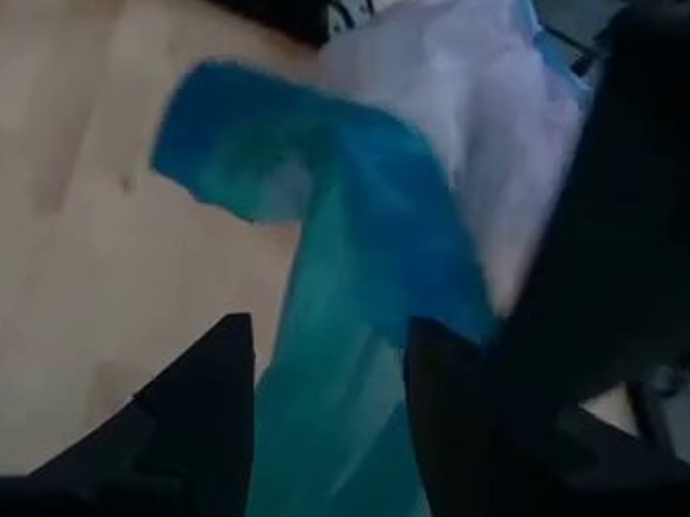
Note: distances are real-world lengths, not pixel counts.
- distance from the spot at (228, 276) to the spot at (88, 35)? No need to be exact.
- 0.24 metres.
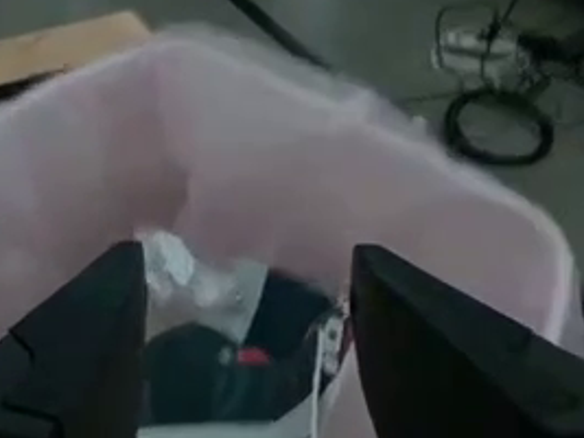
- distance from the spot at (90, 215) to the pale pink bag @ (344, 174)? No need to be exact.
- 0.12 metres.
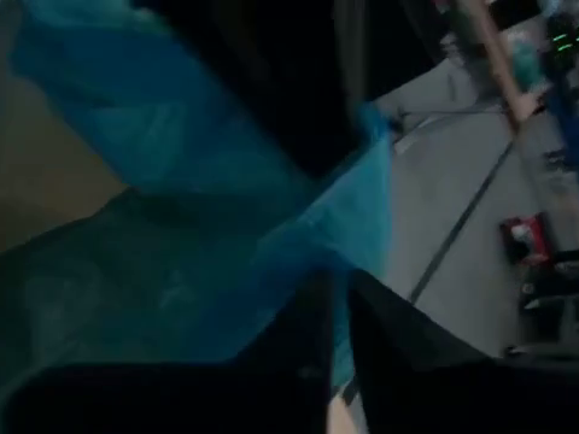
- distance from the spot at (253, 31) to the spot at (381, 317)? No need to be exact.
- 0.08 metres.
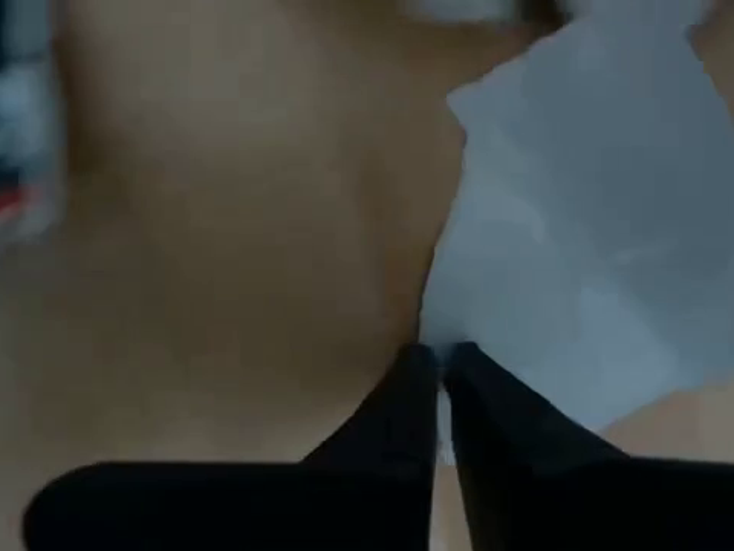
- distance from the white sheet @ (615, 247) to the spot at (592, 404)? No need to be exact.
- 0.04 metres.
